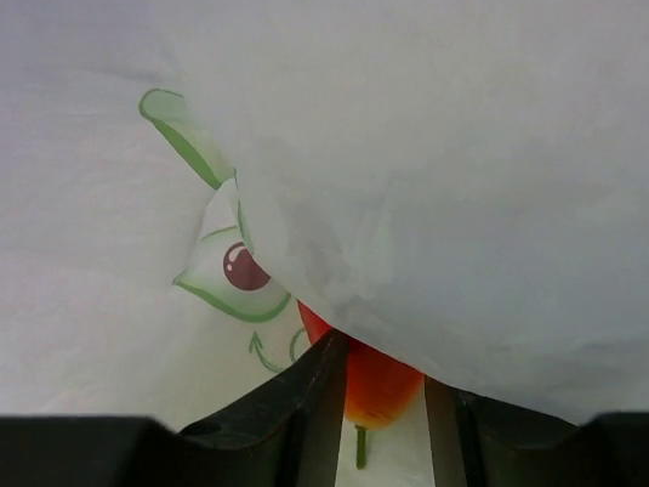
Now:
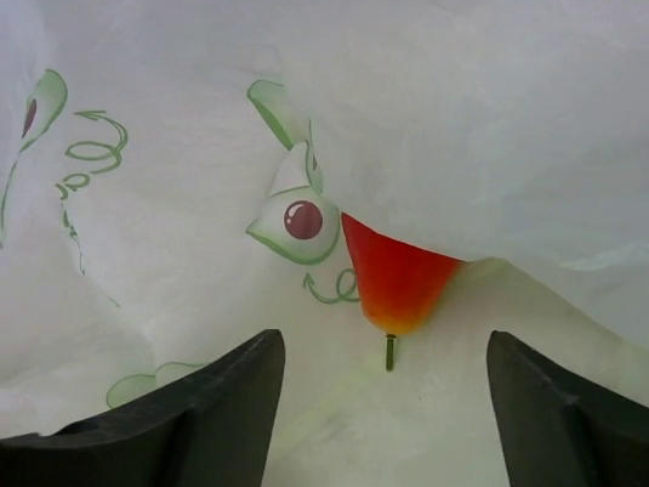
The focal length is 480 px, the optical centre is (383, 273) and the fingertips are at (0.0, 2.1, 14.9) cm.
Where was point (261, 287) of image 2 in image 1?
[197, 350]
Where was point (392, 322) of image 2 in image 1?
[365, 417]
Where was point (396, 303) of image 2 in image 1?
[371, 393]
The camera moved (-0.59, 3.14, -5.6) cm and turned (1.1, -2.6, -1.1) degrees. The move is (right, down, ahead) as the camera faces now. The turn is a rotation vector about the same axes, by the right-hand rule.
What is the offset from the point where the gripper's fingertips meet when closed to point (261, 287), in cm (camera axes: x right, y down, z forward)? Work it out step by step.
Same point in image 1: (197, 350)
Lens distortion: small
Corrected for the turn = (197, 350) rotated by (-1.1, 2.6, 1.1) degrees = (220, 355)
Shift in y = 355 - 287 = 68 px
Pixels from centre = 355 - 273 = 82 px
Depth = (focal length · move down - pixels from centre · move ahead) / shift = (480 · 3.14 - 82 · (-5.6)) / 68 = (1507.2 - (-459.2)) / 68 = 1966.4 / 68 = 28.9 cm
Right of the camera = (x - centre x) · depth / focal length = (261 - 383) · 28.9 / 480 = -7.3 cm
Down from the camera = (y - centre y) · depth / focal length = (287 - 273) · 28.9 / 480 = 0.8 cm
From the fingertips = (right, down, depth) - fingertips = (-7.3, 0.8, 28.9) - (0.0, 2.1, 14.9) = (-7.3, -1.3, 14.0) cm
If I closed now, would that point be between the fingertips? no
